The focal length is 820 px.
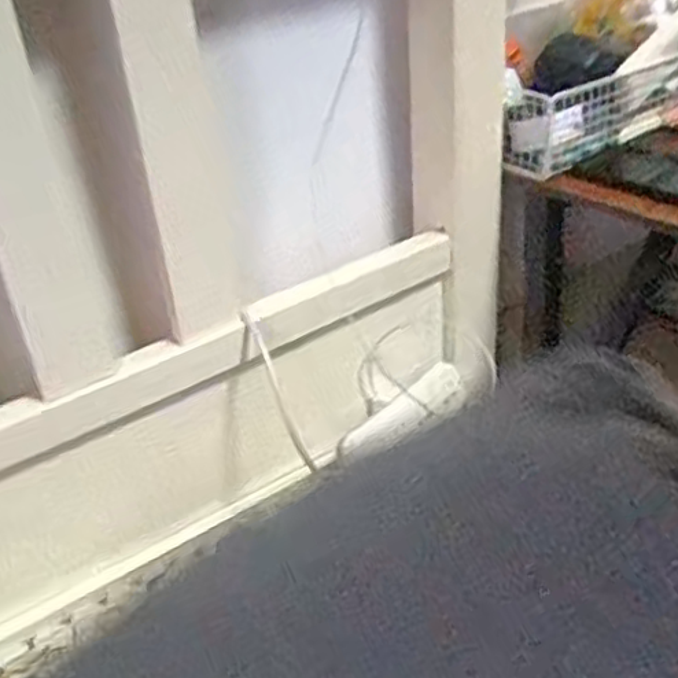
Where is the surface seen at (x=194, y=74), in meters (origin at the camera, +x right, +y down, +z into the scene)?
(-0.132, -0.240, 0.742)

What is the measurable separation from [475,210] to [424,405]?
21.8 centimetres

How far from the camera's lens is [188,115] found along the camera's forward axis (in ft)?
2.583

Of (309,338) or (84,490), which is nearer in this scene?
(84,490)

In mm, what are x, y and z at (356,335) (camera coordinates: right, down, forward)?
(18, -4, 882)

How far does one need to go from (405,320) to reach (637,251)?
25.0 centimetres

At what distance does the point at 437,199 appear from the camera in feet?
2.912

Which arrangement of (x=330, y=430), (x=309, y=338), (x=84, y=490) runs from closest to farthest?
(x=84, y=490)
(x=309, y=338)
(x=330, y=430)

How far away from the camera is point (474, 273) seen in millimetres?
916

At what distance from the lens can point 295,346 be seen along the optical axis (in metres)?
0.834

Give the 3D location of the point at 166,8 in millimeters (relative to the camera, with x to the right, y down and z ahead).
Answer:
(-137, -263, 650)

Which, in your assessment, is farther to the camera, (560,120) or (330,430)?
(330,430)

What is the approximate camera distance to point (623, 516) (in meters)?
0.856

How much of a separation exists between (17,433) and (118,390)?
0.091 metres

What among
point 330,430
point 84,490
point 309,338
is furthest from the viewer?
point 330,430

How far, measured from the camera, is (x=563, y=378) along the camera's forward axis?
0.890 meters

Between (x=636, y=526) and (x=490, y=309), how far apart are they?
0.891ft

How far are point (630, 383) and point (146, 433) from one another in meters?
0.493

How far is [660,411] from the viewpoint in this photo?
2.784 ft

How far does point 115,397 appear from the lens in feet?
2.365

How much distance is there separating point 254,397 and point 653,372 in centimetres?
40.9

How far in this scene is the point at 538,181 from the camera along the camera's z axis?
2.836ft
